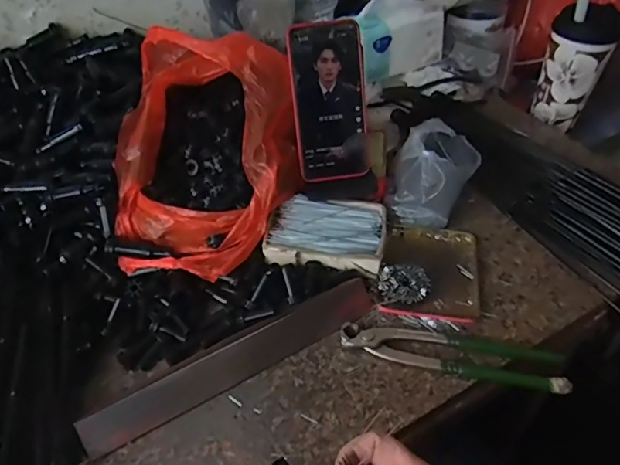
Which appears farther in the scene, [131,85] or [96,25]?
[96,25]

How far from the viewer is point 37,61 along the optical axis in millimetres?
664

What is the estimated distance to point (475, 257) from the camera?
547mm

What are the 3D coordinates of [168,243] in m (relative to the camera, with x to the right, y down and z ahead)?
(-0.149, 0.012, 0.513)

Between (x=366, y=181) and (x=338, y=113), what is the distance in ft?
0.274

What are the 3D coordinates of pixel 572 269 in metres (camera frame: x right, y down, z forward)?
(0.278, 0.039, 0.531)

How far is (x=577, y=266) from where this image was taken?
1.742 feet

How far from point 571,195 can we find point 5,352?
61.1cm

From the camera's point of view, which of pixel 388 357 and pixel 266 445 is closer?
pixel 266 445

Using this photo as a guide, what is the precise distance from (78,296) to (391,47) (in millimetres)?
543

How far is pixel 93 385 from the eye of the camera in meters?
0.445

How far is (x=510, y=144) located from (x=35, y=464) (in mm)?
626

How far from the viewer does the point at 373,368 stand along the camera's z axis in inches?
17.98

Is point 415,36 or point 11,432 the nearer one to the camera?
point 11,432

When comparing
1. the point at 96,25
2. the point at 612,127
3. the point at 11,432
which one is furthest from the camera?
the point at 612,127

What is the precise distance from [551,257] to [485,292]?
0.092 m

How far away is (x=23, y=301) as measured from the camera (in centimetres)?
46.5

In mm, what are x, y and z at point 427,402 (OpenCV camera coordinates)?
(103, 149, 432)

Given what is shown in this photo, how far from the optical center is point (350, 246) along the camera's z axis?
52.2 centimetres

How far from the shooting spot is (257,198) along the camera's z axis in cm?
50.6

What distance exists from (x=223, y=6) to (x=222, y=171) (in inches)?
11.55

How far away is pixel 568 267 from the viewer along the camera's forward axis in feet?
1.743

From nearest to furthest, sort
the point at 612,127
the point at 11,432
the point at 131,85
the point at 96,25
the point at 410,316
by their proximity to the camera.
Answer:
the point at 11,432
the point at 410,316
the point at 131,85
the point at 96,25
the point at 612,127
